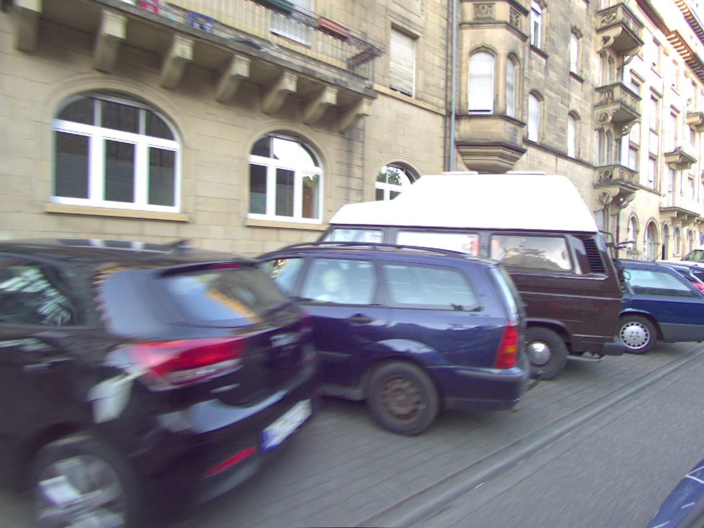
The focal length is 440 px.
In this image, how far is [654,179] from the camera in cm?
2771

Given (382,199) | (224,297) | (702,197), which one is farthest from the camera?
(702,197)

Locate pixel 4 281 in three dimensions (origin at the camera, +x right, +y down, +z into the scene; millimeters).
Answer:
(-1881, 93, 2353)

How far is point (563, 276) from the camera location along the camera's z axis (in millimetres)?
5173

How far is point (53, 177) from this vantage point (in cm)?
683

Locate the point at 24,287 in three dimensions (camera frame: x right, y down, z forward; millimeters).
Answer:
(-1765, 120, 2346)

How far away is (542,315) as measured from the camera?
5.26m

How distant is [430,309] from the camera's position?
16.4 feet

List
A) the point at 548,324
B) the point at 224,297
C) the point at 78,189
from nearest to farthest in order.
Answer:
the point at 224,297
the point at 548,324
the point at 78,189

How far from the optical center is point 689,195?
31615 mm

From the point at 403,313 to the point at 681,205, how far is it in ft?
97.9

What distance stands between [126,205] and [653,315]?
353 inches

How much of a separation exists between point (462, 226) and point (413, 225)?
2.14ft

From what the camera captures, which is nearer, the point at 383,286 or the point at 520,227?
the point at 383,286

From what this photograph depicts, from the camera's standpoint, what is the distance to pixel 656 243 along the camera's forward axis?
92.5ft

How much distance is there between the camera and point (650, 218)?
26237 millimetres

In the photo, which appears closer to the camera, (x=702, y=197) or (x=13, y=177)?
(x=13, y=177)

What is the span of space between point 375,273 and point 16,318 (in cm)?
252

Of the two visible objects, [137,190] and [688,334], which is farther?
[137,190]

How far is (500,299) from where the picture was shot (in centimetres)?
343

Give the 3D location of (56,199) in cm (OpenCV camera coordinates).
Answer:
(-469, -98, 688)

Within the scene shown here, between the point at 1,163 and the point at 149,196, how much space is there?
213 centimetres

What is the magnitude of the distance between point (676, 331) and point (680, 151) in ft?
91.3
